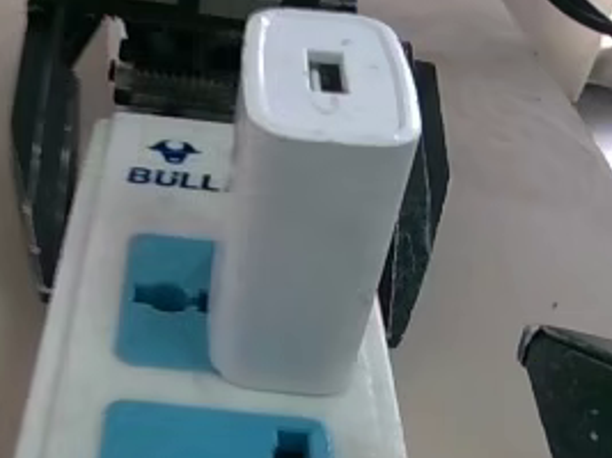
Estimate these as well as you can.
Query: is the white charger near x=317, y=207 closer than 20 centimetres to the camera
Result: yes
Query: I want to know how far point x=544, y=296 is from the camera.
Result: 24.1 centimetres
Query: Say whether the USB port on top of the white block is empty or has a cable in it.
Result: The USB port is empty.
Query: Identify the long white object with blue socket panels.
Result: It is a power strip.
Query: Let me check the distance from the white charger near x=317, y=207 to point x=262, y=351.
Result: 2.7 centimetres
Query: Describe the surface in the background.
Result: A plain, pale beige surface.
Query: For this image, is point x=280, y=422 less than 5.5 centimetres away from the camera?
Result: no
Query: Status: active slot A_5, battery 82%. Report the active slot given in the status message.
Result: The active slot is A_5.
